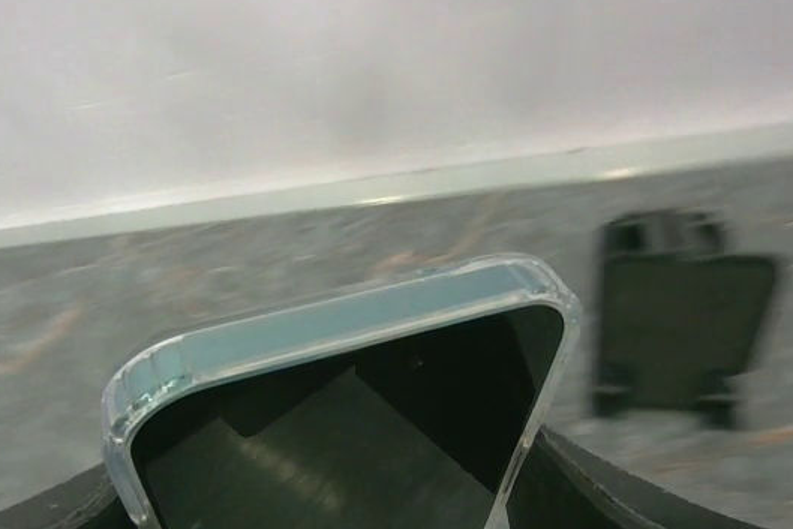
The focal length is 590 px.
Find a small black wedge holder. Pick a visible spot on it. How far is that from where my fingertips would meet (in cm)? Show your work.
Where the fingertips would meet: pixel (354, 421), depth ≈ 14.9 cm
Small black wedge holder: pixel (682, 301), depth ≈ 24.4 cm
Forward = object depth - fingertip depth = 24.4 - 14.9 = 9.5 cm
Right of the fingertips ≈ 13.7 cm
Down from the fingertips ≈ -3.7 cm
Straight-line distance = √(forward² + right² + down²) = √(9.5² + 13.7² + (-3.7)²) = 17.1 cm
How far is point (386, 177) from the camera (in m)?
0.434
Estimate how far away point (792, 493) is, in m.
0.284
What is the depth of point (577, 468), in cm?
10.1
